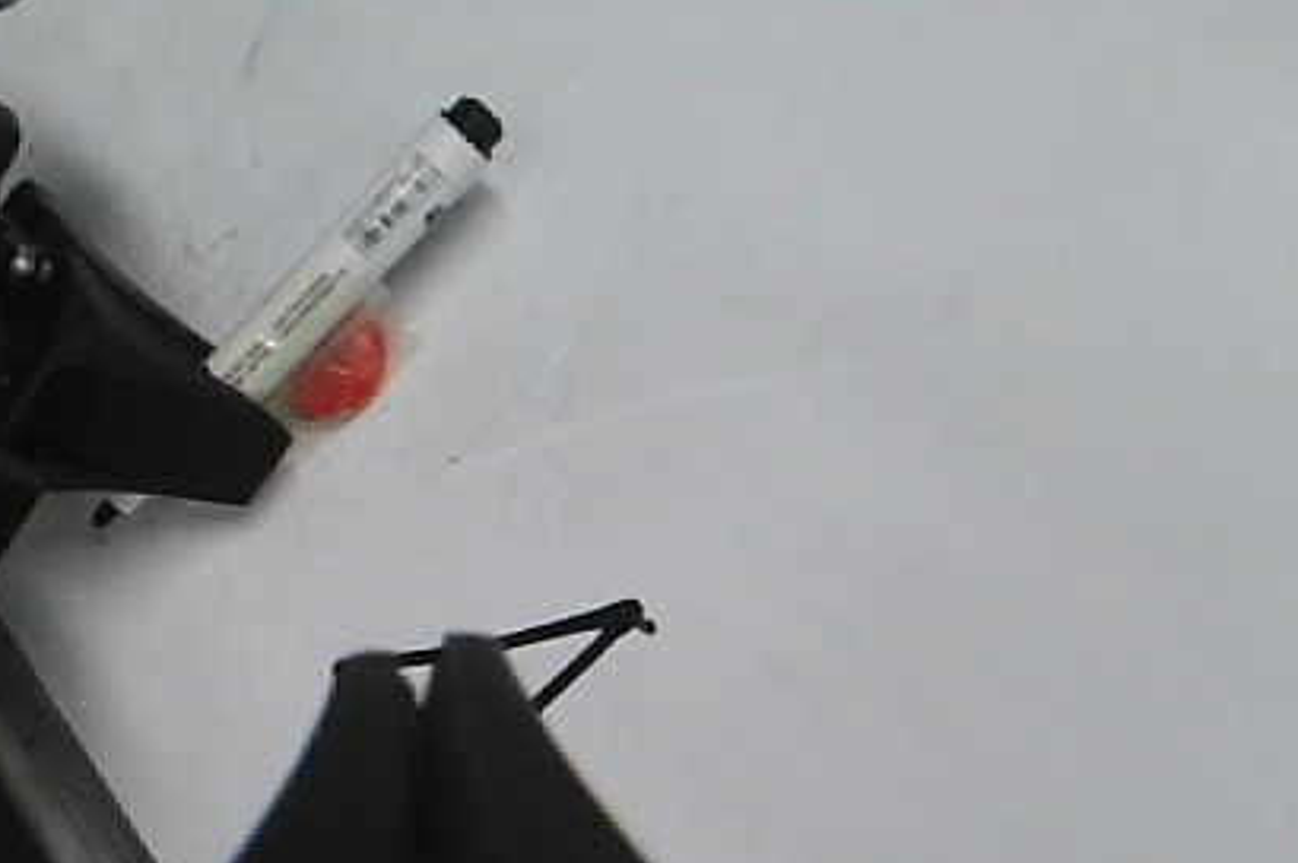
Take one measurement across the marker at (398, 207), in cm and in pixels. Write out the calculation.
Real span ≈ 8.1 cm
Edge pixels: (233, 385), (488, 111)
Apparent span = √((488 − 233)² + (385 − 111)²) = 374 px
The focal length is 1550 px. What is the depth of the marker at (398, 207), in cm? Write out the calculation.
Distance = focal length × real span / apparent span = 1550 × 8.1 / 374 = 33.6 cm
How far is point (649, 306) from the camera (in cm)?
31.6
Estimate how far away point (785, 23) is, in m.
0.324
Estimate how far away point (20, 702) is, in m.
0.351
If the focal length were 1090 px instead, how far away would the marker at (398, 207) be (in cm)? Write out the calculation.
Distance = focal length × real span / apparent span = 1090 × 8.1 / 374 = 23.6 cm
